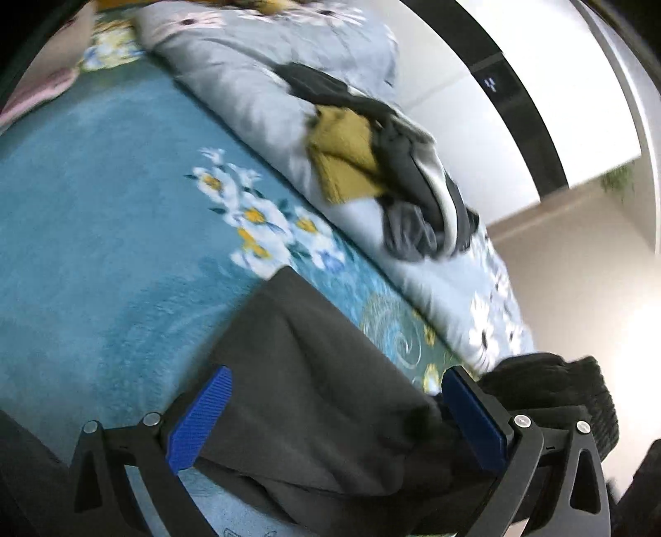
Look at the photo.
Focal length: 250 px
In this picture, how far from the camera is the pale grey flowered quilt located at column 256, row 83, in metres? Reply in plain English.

Seen from the camera, the pale grey flowered quilt located at column 256, row 83 lies at a depth of 0.263 metres.

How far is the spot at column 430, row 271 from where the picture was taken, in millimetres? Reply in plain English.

The camera is separated from the spot at column 430, row 271 by 433 millimetres.

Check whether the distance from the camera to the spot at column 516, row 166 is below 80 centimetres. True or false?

False

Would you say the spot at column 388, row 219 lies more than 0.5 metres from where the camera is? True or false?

False

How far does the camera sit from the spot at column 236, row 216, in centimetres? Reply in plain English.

The range from the camera to the spot at column 236, row 216 is 25.2 centimetres.

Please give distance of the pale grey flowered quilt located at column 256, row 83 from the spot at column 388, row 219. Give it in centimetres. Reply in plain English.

A string stretched from the pale grey flowered quilt located at column 256, row 83 to the spot at column 388, row 219 would measure 29.7 centimetres.

